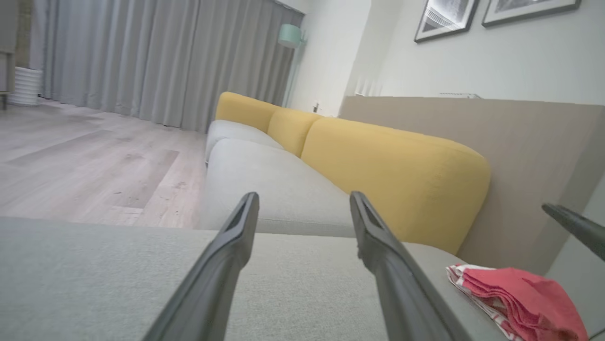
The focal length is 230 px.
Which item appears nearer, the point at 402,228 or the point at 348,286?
the point at 348,286

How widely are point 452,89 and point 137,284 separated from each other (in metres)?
1.629

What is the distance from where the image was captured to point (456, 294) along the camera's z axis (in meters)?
0.401

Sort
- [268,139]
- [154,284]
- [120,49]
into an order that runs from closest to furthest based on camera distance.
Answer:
[154,284] < [268,139] < [120,49]

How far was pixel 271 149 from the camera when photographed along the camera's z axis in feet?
4.528

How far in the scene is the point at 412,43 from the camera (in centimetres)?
164.9

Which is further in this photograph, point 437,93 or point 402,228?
point 437,93

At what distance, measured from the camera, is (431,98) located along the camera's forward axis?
1.125 metres

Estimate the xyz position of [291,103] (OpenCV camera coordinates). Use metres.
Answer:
(-0.139, -1.061, 3.164)

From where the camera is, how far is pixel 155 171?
1.529m

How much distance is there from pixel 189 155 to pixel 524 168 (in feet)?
7.311

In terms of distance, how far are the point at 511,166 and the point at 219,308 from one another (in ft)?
3.387

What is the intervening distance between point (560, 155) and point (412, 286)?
96.5 cm

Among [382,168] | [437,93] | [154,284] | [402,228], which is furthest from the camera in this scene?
[437,93]

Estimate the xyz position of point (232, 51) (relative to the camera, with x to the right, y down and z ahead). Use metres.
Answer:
(-0.959, -1.790, 3.169)

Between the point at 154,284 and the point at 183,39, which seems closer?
the point at 154,284

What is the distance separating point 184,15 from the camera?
2.844m

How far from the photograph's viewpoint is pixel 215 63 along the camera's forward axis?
10.305 ft

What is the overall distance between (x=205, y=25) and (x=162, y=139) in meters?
1.732

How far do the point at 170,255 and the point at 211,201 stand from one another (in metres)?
0.406

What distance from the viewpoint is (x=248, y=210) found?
3.61 inches

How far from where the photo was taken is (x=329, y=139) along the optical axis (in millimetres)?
1373

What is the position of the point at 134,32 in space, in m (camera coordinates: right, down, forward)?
(-2.058, -1.820, 2.735)
